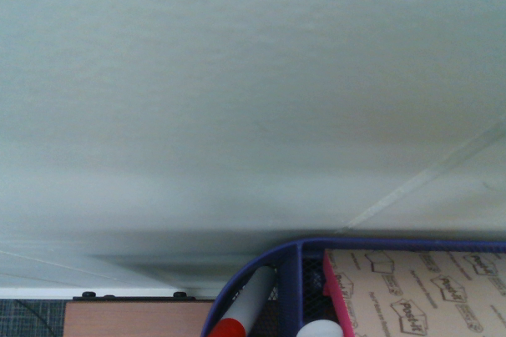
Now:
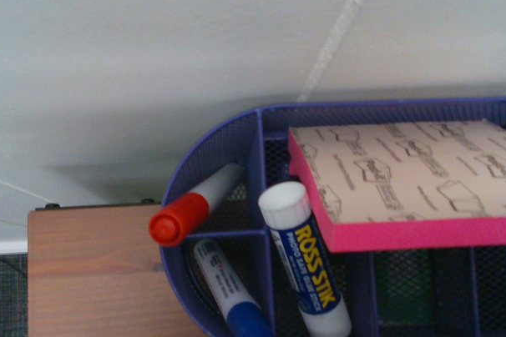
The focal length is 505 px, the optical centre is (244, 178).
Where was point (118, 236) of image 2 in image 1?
[150, 333]
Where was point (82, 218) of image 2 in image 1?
[117, 312]
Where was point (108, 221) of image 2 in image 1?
[142, 317]
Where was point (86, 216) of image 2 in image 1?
[121, 310]
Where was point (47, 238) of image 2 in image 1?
[82, 331]
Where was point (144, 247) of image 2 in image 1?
out of view
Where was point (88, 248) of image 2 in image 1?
out of view
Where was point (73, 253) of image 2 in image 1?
out of view
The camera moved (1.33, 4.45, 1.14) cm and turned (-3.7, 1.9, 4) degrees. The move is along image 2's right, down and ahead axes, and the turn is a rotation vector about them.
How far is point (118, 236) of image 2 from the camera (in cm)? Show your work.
Same point in image 1: (150, 333)
Lens distortion: small
Without the rotation = (150, 333) rotated by (3.7, -1.9, -4) degrees = (144, 305)
Parallax in y = 305 - 236 = 69 px
Pixels from centre = 305 - 178 = 127 px
Depth = (focal length * move down - pixels from centre * move ahead) / parallax = (505 * 4.45 - 127 * 1.14) / 69 = (2247.25 - 144.78) / 69 = 2102.47 / 69 = 30.5 cm
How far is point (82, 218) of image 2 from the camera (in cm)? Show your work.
Same point in image 1: (117, 312)
Lens distortion: small
Without the rotation = (117, 312) rotated by (3.7, -1.9, -4) degrees = (110, 288)
Parallax in y = 288 - 218 = 70 px
Pixels from centre = 288 - 178 = 110 px
Depth = (focal length * move down - pixels from centre * move ahead) / parallax = (505 * 4.45 - 110 * 1.14) / 70 = (2247.25 - 125.4) / 70 = 2121.85 / 70 = 30.3 cm
